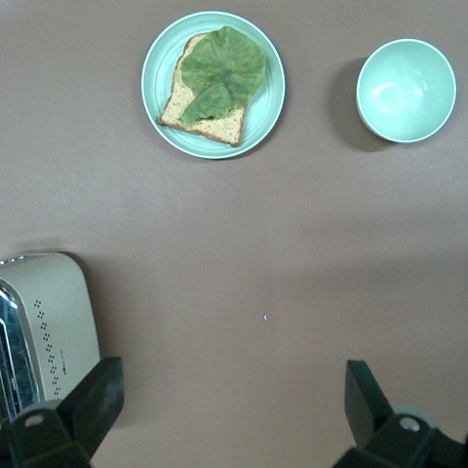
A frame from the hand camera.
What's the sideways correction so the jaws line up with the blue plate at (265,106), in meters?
0.020 m right
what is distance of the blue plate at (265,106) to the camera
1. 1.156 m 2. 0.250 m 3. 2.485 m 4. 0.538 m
4.
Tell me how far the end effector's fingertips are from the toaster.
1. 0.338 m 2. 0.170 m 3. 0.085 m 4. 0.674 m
1.
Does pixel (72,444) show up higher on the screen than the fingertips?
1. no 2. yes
1.
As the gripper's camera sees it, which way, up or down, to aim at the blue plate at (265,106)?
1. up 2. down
1.
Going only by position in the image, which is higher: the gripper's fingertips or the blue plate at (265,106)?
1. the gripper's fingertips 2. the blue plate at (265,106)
2.
